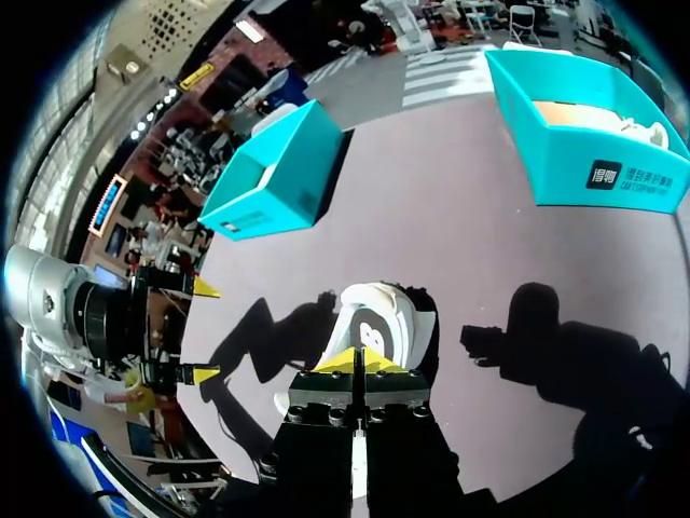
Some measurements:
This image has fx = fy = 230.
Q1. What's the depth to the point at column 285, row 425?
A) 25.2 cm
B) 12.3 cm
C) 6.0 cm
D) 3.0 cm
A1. C)

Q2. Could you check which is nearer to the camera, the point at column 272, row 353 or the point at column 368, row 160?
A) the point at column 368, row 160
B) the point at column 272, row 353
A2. B)

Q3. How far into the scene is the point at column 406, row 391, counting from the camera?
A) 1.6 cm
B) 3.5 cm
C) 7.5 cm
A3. C)

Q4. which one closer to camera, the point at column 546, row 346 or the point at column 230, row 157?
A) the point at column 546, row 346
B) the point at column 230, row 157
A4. A)

